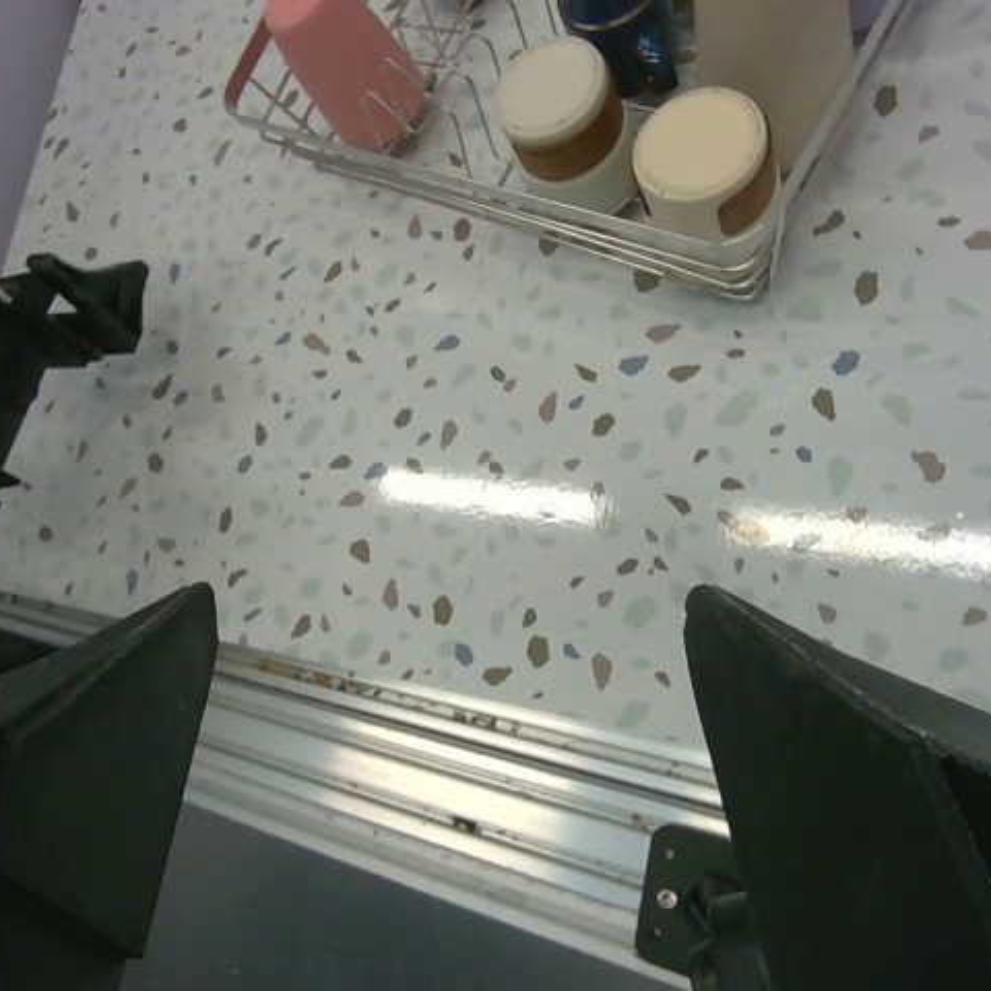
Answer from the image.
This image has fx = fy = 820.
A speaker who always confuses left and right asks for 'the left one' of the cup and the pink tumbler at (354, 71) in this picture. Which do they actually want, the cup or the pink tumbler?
the cup
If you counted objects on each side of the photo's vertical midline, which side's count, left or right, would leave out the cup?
left
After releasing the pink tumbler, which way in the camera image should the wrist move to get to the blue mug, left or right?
right
